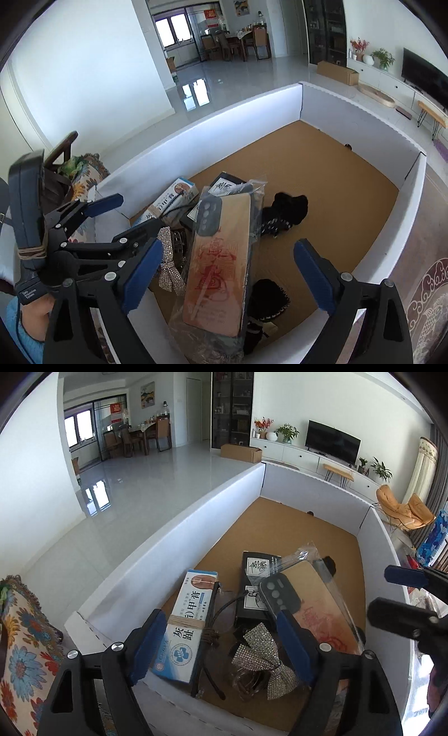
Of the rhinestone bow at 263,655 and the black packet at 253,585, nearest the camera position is the rhinestone bow.
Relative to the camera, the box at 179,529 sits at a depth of 200 millimetres.
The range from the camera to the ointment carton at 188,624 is 162 millimetres.
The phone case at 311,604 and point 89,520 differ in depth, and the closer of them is the phone case at 311,604.
